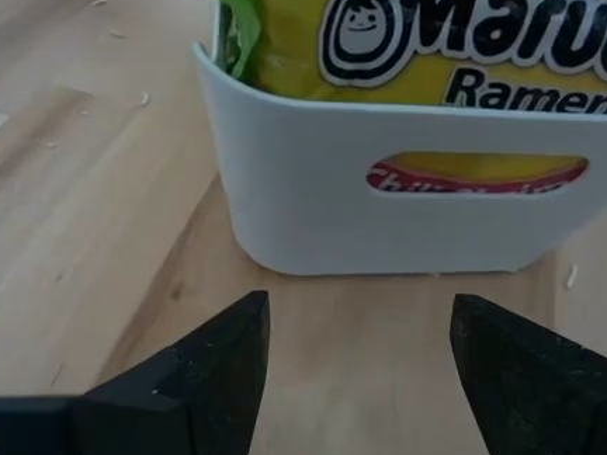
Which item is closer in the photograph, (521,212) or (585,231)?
(521,212)

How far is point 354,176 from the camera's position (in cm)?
11.1

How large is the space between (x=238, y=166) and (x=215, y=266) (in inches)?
2.30

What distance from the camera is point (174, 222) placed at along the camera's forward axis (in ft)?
0.572

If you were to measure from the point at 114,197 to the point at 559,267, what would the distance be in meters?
0.177

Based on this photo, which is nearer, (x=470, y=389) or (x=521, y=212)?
(x=470, y=389)

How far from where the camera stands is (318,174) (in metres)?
0.110

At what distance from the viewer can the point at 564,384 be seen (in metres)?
0.062

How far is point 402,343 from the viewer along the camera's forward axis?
15.3 cm

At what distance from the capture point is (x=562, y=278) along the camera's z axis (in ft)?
0.566

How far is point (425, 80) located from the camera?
0.299 feet

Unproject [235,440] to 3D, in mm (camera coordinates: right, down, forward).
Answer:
(-12, 38, 81)

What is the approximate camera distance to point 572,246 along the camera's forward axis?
18.2 cm

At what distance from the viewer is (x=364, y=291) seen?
163 millimetres

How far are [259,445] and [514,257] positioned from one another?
0.352 ft

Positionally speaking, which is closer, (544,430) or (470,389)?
(544,430)

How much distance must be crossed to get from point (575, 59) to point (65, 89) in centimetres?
20.6

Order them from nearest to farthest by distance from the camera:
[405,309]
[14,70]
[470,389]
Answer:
[470,389] → [405,309] → [14,70]

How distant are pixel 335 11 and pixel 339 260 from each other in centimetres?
8.7

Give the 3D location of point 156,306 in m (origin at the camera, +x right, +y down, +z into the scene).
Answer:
(-0.049, 0.027, 0.155)

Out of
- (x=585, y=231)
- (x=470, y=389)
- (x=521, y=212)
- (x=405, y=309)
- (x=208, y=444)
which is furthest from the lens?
(x=585, y=231)

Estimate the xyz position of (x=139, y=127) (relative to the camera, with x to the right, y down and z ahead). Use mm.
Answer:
(-71, -44, 202)

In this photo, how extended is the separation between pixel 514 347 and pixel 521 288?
106 mm
